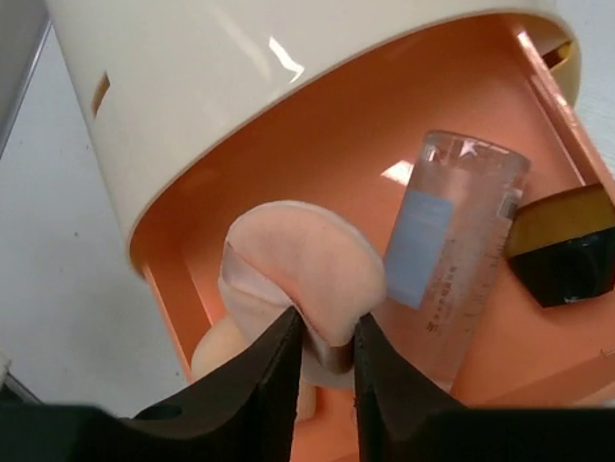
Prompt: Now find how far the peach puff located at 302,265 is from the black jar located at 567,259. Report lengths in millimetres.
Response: 97 mm.

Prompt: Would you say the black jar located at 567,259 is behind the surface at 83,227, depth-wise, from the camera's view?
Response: No.

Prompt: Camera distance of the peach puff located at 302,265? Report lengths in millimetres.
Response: 143 mm.

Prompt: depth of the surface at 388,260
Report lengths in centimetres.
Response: 18.7 cm.

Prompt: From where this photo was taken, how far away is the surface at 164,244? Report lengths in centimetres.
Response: 24.8 cm.

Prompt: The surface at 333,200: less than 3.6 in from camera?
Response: No.

